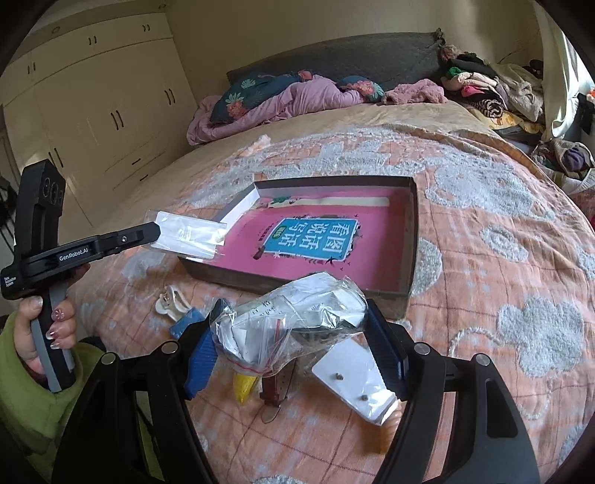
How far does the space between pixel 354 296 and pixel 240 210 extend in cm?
35.3

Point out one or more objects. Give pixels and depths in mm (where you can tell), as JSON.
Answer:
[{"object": "brown watch strap", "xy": [277, 391]}, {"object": "bedspread", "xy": [502, 261]}, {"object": "white hair clip", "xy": [173, 302], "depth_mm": 250}, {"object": "white earring card", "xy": [357, 384], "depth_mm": 139}]

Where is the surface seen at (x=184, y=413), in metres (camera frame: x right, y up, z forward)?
(-0.032, -0.049, 0.047)

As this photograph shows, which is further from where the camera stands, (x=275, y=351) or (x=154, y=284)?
(x=154, y=284)

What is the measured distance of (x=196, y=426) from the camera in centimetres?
15.7

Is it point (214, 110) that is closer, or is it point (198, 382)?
point (198, 382)

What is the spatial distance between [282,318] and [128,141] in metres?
2.612

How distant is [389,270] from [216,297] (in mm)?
211

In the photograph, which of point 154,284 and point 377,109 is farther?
point 377,109

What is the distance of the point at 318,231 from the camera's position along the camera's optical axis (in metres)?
0.320

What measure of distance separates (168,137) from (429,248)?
9.245 ft

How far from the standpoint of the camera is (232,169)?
0.665m

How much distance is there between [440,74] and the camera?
46.42 inches

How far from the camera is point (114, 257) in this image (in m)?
0.466

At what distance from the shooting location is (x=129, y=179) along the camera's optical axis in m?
1.824

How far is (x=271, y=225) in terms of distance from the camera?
36.4cm

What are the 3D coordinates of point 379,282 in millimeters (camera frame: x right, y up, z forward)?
(89, -40, 230)

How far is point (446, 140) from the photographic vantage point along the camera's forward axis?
19.31 inches
